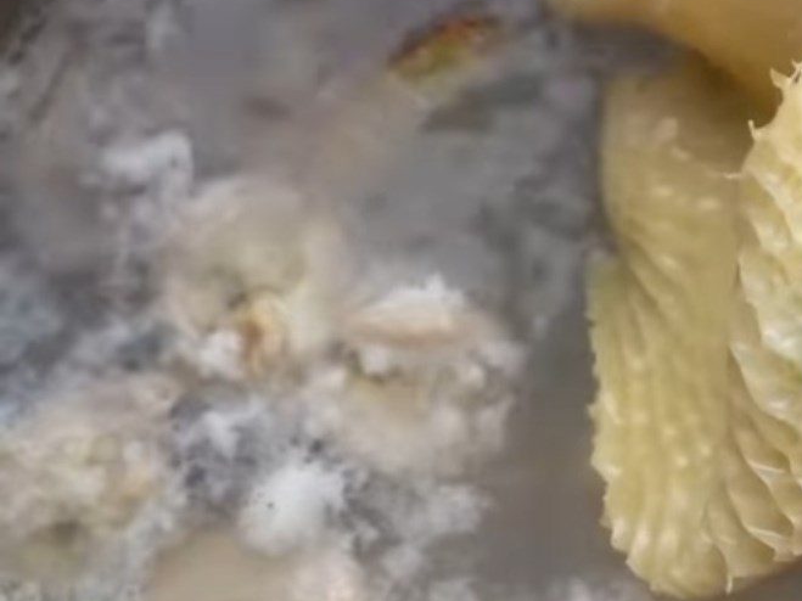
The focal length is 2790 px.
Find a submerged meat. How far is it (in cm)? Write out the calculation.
Location: (418, 382)
Edge pixels: (325, 428), (505, 336)
Apparent size = sqrt((505 - 325)**2 + (428 - 336)**2) = 202 px
Real size ~ 4.2 cm
Distance = focal length * real size / apparent size = 2790 * 4.2 / 202 = 58.0 cm
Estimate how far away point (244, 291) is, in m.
0.580
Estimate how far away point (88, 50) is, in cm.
59.3
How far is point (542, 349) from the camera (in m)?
0.583
